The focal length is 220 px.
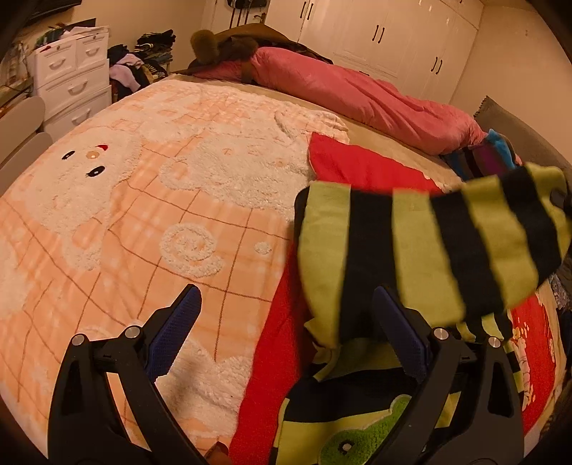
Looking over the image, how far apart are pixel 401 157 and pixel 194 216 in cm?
58.5

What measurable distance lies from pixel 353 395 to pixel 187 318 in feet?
0.44

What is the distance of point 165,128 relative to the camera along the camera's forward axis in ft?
1.17

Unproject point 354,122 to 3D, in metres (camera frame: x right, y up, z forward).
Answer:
(0.228, 0.352, 0.657)

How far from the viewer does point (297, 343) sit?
16.3 cm

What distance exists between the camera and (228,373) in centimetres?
14.3

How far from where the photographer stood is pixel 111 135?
31.1 cm

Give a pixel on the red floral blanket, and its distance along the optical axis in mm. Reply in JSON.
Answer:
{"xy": [360, 166], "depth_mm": 377}

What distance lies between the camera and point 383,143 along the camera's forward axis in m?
0.60

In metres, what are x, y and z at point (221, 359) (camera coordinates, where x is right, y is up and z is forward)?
(-0.053, -0.107, 0.150)

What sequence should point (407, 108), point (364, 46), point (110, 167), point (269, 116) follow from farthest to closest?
point (364, 46) > point (407, 108) > point (269, 116) > point (110, 167)

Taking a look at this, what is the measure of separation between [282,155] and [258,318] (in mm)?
281

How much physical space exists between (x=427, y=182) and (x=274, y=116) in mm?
411

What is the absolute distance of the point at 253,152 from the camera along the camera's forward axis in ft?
1.18

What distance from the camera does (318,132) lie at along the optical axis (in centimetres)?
48.6

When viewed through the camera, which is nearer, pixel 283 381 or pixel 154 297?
pixel 283 381

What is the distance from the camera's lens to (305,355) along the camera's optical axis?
157 millimetres

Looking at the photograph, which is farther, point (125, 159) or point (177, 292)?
point (125, 159)
